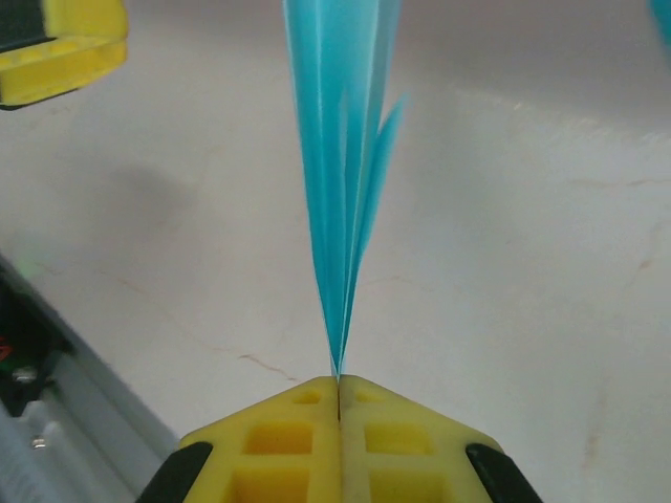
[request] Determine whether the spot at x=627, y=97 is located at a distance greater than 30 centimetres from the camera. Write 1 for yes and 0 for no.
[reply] 0
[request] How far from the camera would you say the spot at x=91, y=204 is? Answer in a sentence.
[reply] The camera is 33.7 centimetres from the spot at x=91, y=204.
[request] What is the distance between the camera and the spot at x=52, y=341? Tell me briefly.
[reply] About 30.8 centimetres.
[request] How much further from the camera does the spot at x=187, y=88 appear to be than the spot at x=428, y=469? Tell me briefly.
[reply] By about 25.7 centimetres.
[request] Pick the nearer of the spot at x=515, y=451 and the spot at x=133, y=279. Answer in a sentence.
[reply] That's the spot at x=515, y=451.
